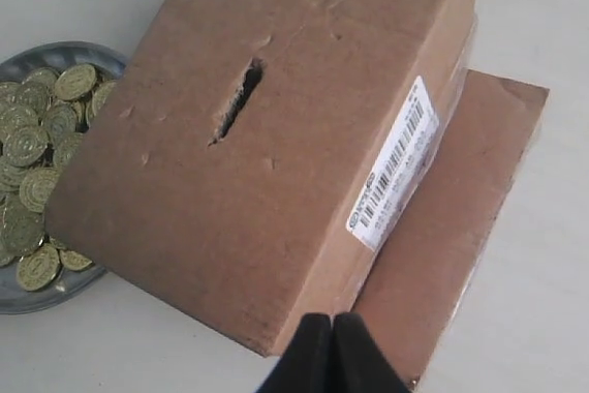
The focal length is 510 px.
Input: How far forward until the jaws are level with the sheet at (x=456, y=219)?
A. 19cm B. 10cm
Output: A
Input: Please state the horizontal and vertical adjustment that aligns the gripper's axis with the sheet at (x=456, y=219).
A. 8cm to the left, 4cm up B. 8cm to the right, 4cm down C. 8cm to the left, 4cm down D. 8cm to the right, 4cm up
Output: B
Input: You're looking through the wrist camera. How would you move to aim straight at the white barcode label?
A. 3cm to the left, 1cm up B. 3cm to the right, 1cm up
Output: B
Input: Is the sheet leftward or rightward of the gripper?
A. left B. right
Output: B
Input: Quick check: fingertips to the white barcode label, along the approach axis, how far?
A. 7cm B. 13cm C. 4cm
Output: B
